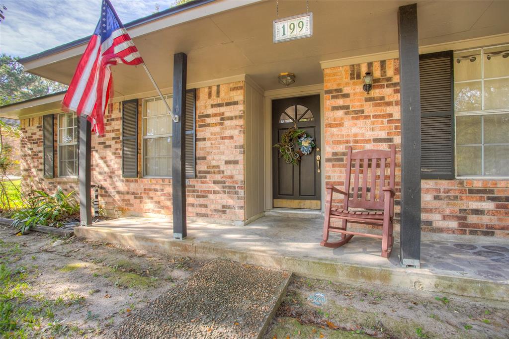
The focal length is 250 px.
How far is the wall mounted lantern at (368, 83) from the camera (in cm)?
319.4
